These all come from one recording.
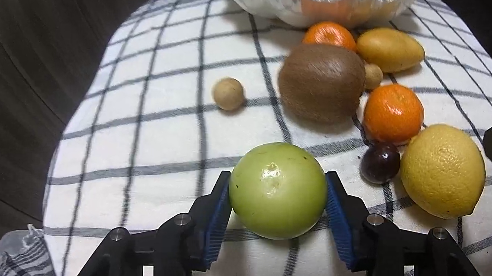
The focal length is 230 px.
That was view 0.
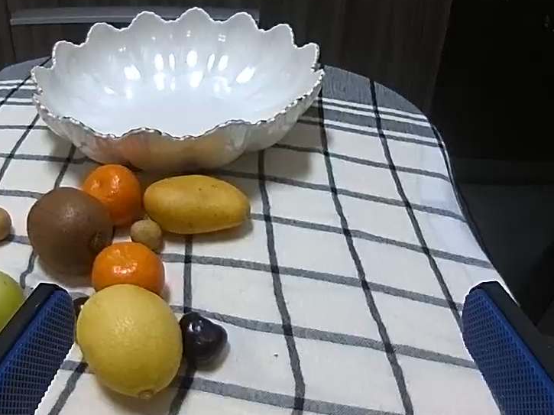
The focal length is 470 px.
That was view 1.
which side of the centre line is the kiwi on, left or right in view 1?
left
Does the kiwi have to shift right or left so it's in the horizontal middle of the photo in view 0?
left
